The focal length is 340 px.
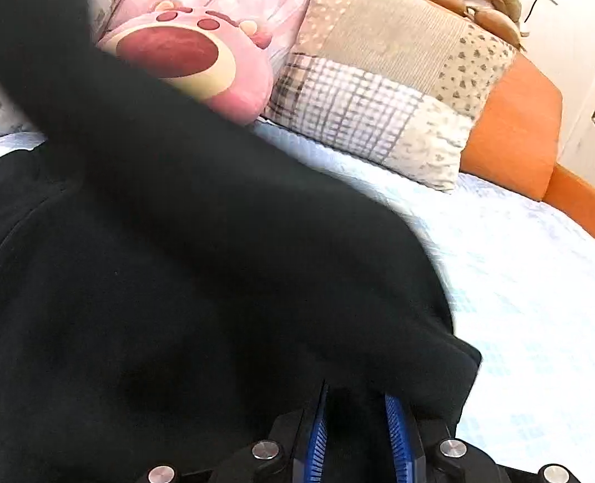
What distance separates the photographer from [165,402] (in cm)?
13.4

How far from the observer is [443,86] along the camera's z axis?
1.605 ft

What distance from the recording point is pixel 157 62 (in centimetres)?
43.0

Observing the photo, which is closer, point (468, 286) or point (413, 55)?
point (468, 286)

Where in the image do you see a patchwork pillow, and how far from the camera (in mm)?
[385, 85], 500 mm

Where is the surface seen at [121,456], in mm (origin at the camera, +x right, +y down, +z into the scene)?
(-79, 84, 108)

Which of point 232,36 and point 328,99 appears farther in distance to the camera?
point 328,99

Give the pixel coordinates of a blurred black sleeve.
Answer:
[46, 57]

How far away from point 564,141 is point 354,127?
1106mm

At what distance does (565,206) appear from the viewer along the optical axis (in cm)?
68.0

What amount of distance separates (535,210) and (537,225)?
10.1 centimetres

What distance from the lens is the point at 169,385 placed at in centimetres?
14.1

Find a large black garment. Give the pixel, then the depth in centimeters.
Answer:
(74,306), 16.5 centimeters

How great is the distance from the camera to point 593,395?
22.6 centimetres

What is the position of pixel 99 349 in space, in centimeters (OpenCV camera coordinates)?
(-10.5, 4.9, 14.9)

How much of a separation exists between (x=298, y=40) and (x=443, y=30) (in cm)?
25.4

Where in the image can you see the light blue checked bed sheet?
(546,306)

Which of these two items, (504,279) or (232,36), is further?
(232,36)

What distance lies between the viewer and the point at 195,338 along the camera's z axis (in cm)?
16.1

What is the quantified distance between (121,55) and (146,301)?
1.485 ft

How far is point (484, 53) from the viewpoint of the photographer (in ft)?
1.527
